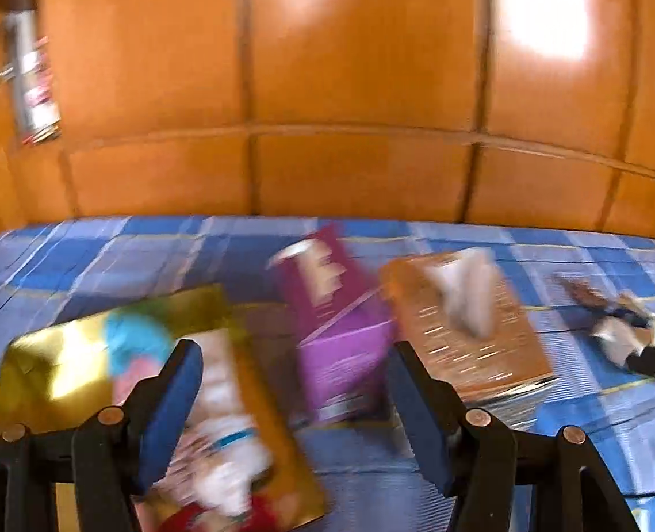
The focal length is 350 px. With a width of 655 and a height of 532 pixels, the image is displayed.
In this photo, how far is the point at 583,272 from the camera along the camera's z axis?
1.620 feet

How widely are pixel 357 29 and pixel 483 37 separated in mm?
207

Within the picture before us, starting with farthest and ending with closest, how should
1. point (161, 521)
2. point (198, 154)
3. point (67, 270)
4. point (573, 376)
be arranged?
point (198, 154)
point (67, 270)
point (573, 376)
point (161, 521)

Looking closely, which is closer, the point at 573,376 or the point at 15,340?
the point at 15,340

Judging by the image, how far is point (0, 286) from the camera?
404mm

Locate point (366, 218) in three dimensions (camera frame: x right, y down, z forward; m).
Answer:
(0.070, -0.083, 0.621)

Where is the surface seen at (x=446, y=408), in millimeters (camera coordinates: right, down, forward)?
(31, 37, 83)

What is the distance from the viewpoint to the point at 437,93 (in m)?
0.495

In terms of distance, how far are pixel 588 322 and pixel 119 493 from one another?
1.786 ft

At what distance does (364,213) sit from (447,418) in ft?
1.814

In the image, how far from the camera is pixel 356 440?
277 mm

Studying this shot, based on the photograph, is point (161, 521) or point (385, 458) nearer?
point (161, 521)

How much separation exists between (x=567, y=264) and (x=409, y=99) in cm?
38.6

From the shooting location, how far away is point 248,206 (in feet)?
1.978

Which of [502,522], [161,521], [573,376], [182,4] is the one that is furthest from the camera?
[182,4]

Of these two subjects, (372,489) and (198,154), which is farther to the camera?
(198,154)

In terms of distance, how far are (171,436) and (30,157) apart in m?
0.762

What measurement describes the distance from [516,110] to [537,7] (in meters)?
0.199

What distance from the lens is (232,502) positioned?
183 mm

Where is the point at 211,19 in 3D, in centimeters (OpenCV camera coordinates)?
(-16.5, -37.0, 41.4)

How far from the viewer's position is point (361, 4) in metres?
0.413

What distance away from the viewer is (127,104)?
1.570ft

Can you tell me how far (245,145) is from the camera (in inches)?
21.22
